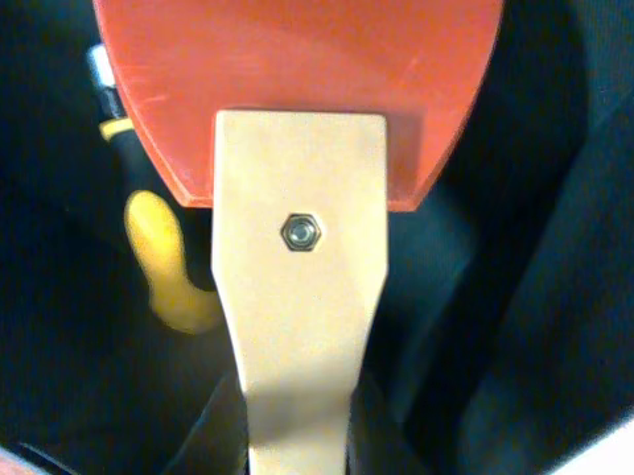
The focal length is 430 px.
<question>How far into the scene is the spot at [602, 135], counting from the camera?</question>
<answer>0.123 metres</answer>
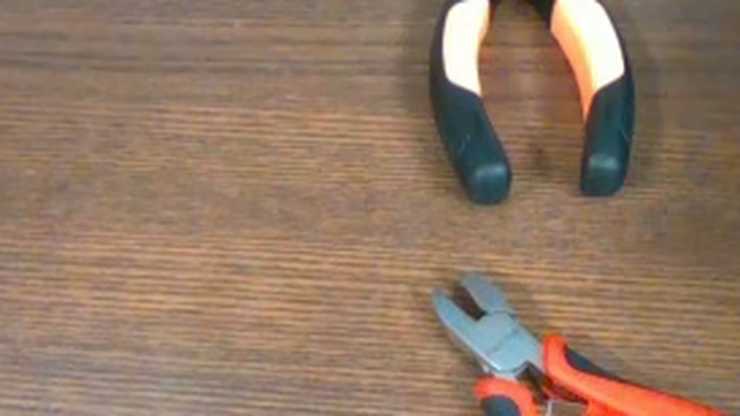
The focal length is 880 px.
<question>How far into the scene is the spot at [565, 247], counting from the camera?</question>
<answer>0.222 metres</answer>
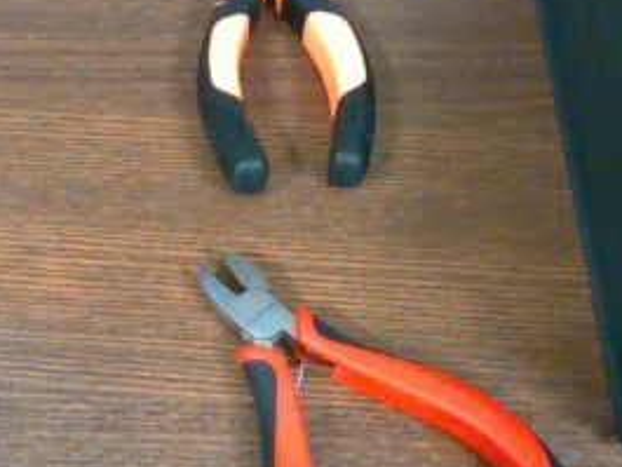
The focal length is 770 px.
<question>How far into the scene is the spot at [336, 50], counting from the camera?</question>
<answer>0.246 metres</answer>
